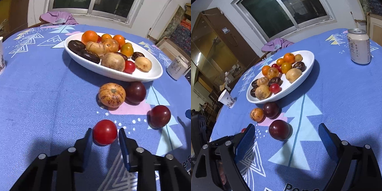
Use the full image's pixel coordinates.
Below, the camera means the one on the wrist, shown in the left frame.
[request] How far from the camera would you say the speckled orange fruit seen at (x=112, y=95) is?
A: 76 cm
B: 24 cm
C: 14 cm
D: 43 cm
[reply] C
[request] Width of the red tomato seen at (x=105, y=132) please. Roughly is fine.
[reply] 3 cm
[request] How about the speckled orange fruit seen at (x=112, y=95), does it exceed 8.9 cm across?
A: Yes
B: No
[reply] B
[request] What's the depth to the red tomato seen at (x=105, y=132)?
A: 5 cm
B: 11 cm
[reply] B
